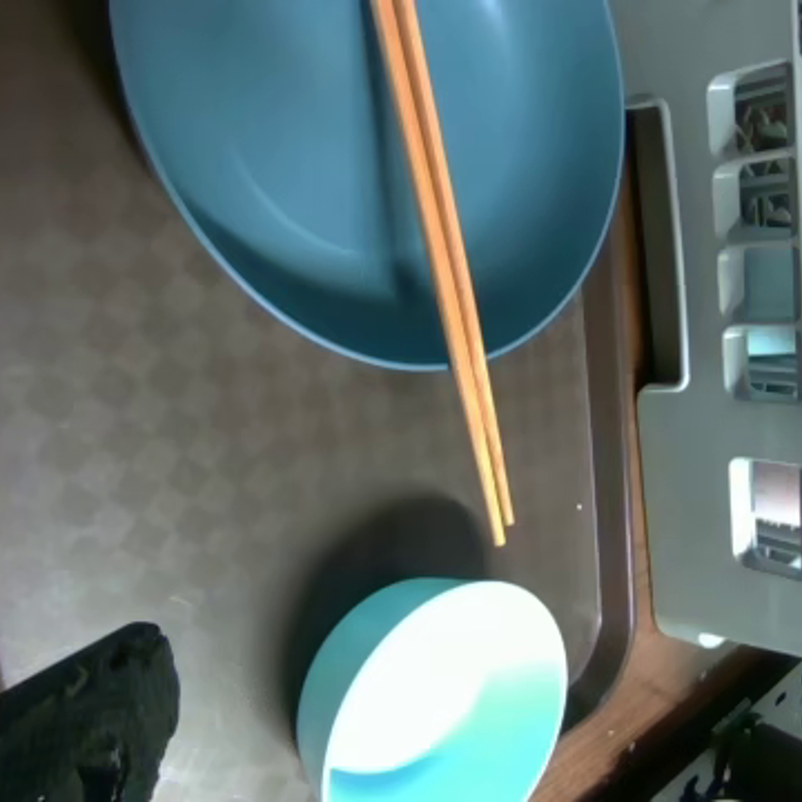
Comparing the brown tray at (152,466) with the light blue cup at (435,687), the fingertips are nearer to the brown tray.
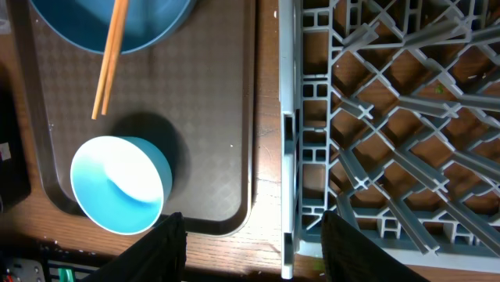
Comparing the light blue cup at (120,172) with the brown tray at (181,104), the fingertips are nearer to the brown tray.
